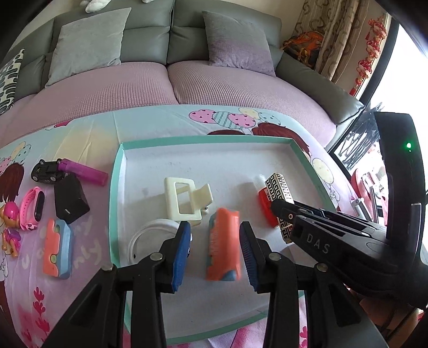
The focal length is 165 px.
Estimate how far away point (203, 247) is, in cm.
16.7
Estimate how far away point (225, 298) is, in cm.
14.0
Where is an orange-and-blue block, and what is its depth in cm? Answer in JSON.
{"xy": [223, 241], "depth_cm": 12.9}
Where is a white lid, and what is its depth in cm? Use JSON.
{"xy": [149, 237], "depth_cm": 13.6}
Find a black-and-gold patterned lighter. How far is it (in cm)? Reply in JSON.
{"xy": [279, 193], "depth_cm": 17.7}
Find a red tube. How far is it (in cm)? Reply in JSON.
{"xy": [264, 206], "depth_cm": 20.0}
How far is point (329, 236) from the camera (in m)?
0.071
